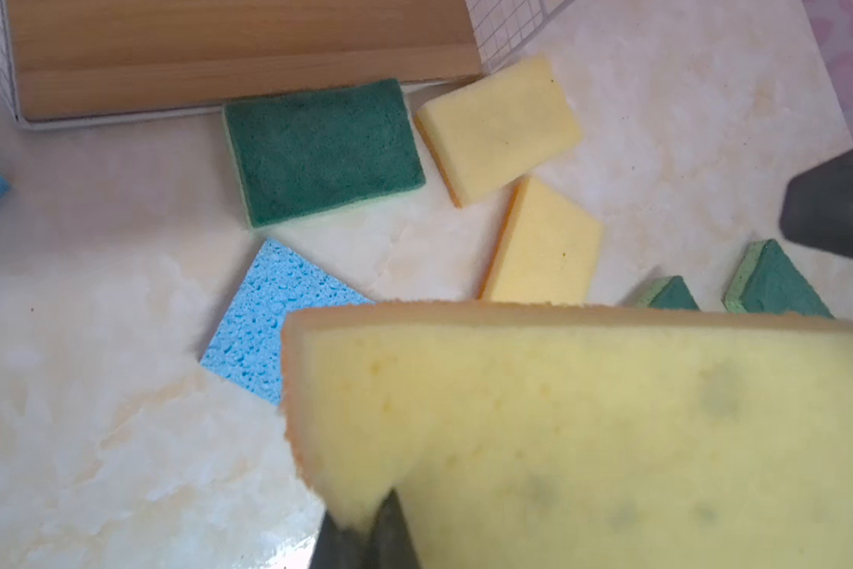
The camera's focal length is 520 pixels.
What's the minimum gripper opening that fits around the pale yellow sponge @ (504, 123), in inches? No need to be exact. Best guess: 3 in.
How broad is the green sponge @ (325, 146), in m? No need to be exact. My estimate is 0.07 m.
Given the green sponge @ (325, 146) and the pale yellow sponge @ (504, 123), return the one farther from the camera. It would be the pale yellow sponge.
